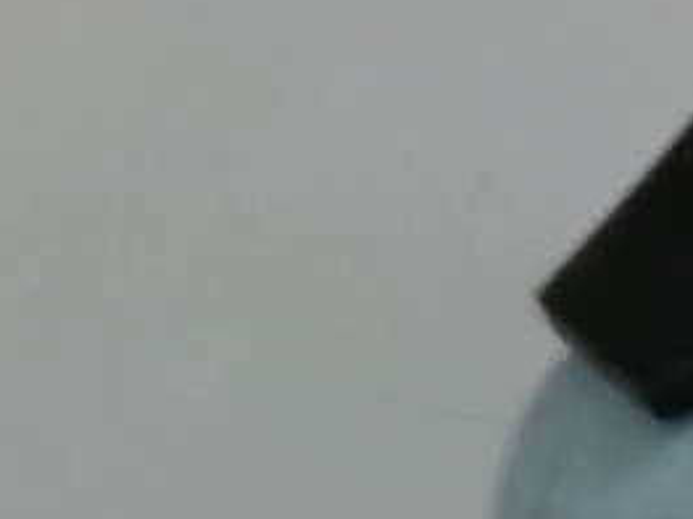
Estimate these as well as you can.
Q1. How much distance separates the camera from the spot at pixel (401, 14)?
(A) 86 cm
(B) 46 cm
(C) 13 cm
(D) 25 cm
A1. (B) 46 cm

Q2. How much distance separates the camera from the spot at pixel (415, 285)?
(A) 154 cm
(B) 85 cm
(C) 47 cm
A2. (C) 47 cm

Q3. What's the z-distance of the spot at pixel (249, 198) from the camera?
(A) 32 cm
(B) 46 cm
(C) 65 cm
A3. (B) 46 cm

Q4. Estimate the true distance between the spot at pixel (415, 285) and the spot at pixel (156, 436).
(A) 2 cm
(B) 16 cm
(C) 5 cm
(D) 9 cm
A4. (D) 9 cm

